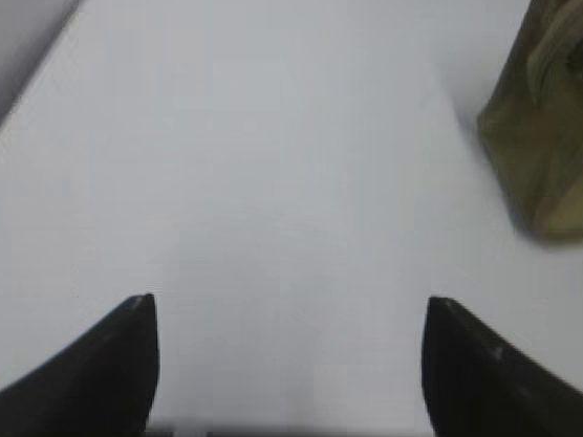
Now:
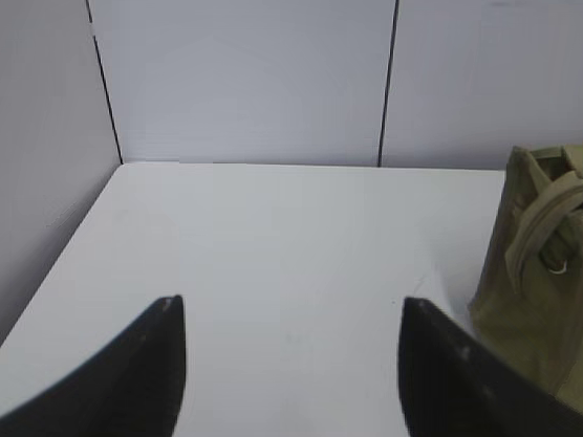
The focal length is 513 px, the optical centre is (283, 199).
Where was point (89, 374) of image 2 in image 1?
on the gripper
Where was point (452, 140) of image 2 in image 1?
out of view
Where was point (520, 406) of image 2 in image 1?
on the gripper
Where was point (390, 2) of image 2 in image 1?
out of view
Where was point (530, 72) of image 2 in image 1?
out of view
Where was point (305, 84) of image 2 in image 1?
out of view
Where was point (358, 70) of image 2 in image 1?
out of view
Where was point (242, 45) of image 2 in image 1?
out of view
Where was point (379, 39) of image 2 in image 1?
out of view
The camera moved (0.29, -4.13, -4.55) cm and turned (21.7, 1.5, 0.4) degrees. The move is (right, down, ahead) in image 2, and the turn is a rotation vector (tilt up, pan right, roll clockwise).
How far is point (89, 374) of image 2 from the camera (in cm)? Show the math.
Match in image 1: it moves with the camera, so can't triangulate
Depth by eye ≈ 8.4 cm
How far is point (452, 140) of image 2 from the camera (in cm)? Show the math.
Match in image 1: out of view, so can't triangulate
Depth by eye ≈ 68.8 cm
